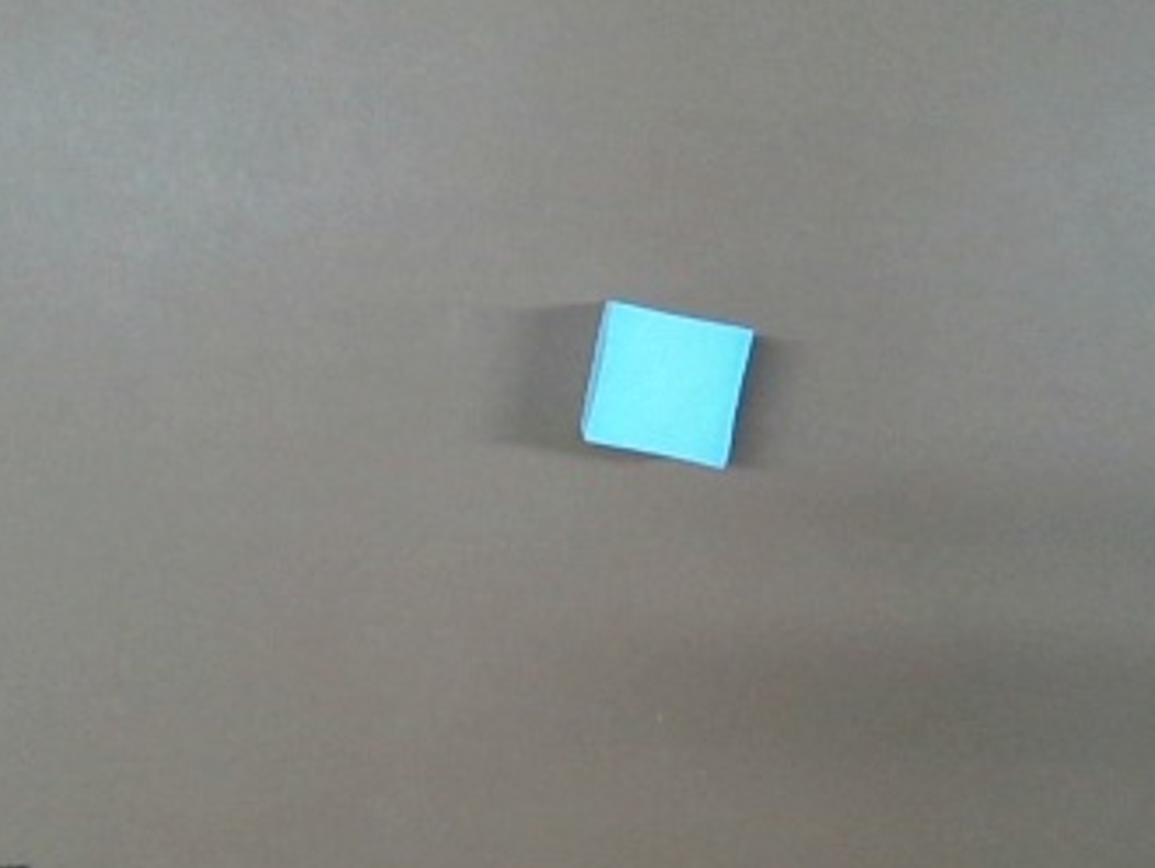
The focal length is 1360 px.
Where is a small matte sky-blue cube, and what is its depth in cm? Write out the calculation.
Location: (670, 369)
Endpoints: (594, 370), (735, 398)
Span in the image = sqrt((735 - 594)^2 + (398 - 370)^2) = 144 px
Actual span ≈ 6.0 cm
Depth = focal length * actual span / span in the image = 1360 * 6.0 / 144 = 56.7 cm
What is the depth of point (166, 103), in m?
0.62
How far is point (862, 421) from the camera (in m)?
0.63
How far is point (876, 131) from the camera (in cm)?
62.0
